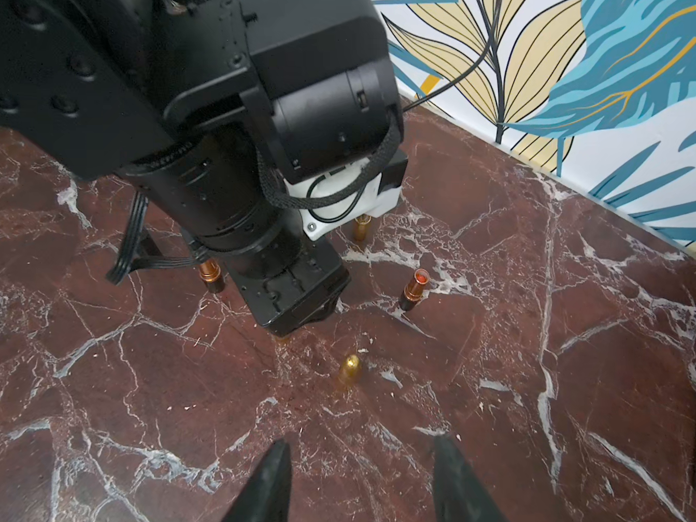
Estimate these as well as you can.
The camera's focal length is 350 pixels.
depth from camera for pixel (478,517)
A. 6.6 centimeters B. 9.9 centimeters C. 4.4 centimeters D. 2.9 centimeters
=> A
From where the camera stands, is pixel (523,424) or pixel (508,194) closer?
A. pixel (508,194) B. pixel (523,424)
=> B
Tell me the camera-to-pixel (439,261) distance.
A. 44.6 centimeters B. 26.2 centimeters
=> A
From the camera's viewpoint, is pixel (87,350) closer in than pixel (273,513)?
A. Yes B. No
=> B
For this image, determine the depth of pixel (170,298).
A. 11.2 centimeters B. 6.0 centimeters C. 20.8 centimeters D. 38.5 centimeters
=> D
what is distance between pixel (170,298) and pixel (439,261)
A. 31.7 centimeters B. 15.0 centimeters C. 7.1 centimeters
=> A
